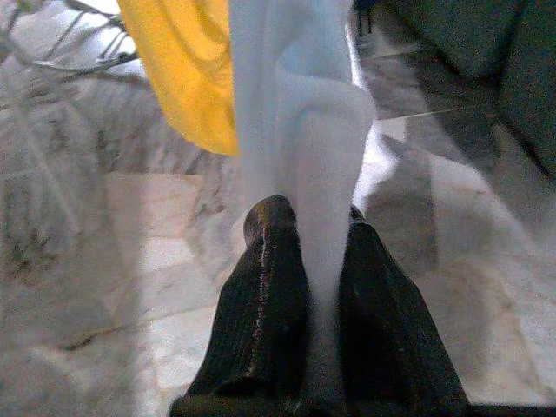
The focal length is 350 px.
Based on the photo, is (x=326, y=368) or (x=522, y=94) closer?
(x=326, y=368)

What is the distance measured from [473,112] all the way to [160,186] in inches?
34.86

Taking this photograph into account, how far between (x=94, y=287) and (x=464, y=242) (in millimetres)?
867

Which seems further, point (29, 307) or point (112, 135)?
point (112, 135)

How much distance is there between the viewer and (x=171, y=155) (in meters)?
1.041

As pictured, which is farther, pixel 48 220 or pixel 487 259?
pixel 48 220

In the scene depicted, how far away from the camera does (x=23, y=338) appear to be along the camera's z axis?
0.820m

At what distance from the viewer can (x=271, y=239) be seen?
6.4 centimetres

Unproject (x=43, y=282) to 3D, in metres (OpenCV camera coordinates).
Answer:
(-0.587, 0.194, 0.876)

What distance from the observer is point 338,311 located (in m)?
0.061

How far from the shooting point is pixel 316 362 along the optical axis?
61mm

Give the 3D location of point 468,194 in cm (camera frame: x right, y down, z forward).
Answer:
(44.9, -2.6, 82.3)

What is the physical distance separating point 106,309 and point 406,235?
0.712 m

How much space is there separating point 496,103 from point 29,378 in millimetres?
1331

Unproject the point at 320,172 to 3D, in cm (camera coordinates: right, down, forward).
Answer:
(0.8, -0.6, 6.4)

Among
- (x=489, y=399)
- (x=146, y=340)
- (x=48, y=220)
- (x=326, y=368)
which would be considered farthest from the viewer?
(x=48, y=220)

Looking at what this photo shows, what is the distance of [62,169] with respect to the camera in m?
1.084

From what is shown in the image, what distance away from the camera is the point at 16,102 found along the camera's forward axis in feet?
2.614

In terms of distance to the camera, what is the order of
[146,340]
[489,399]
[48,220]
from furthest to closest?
[48,220] > [146,340] > [489,399]

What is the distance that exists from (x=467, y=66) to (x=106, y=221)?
104.4cm

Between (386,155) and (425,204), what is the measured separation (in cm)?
16.8

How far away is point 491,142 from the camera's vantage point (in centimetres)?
88.7

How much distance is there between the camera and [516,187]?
32.15 inches
